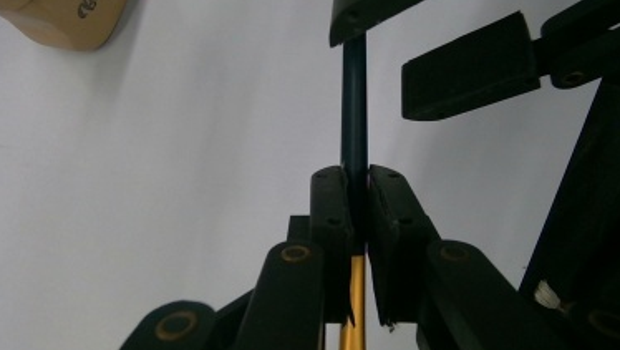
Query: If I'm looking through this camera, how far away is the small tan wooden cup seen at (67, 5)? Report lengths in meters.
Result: Approximately 0.201 m
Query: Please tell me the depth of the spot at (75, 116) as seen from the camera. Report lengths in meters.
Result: Approximately 0.253 m
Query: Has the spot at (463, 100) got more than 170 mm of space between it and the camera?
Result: Nope
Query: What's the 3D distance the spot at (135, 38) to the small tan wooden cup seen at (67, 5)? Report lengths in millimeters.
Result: Approximately 45 mm
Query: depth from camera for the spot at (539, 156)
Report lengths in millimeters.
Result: Approximately 221 mm
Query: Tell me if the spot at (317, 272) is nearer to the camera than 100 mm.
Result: Yep
